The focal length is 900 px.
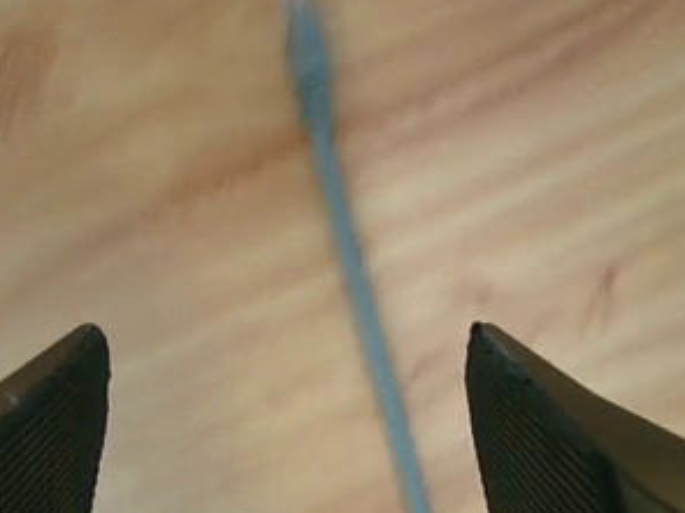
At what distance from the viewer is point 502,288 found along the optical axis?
0.287 metres

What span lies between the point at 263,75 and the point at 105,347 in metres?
0.147

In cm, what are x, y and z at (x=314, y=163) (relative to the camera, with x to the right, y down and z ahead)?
(-0.9, -2.9, 27.7)

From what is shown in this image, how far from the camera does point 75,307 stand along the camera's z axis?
0.915ft

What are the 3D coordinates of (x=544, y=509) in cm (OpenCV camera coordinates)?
(2.3, 2.9, 10.7)

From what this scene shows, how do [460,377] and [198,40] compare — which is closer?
[198,40]

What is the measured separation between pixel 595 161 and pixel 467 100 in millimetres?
44

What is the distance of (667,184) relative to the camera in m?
0.286

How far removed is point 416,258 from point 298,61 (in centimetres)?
7.1

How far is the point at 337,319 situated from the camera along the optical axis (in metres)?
0.285

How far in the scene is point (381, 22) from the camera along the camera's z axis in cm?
27.2

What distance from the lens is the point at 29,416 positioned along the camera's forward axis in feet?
0.337

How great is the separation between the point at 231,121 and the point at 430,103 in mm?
62

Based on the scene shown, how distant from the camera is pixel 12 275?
0.276 m

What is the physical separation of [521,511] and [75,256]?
19.4 cm

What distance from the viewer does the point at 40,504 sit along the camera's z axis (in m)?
0.108

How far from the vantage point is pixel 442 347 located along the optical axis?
289mm

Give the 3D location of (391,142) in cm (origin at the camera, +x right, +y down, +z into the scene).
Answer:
(1.5, -3.5, 27.8)

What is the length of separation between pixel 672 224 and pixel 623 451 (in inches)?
8.32
